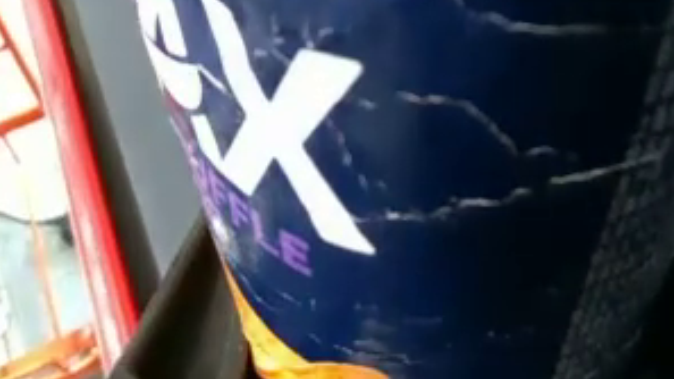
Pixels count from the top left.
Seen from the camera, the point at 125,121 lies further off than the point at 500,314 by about twenty-one centimetres.
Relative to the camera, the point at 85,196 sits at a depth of twenty-five centimetres.
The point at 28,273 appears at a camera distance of one hundred thirty-nine centimetres.
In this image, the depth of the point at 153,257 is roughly twenty-three centimetres.
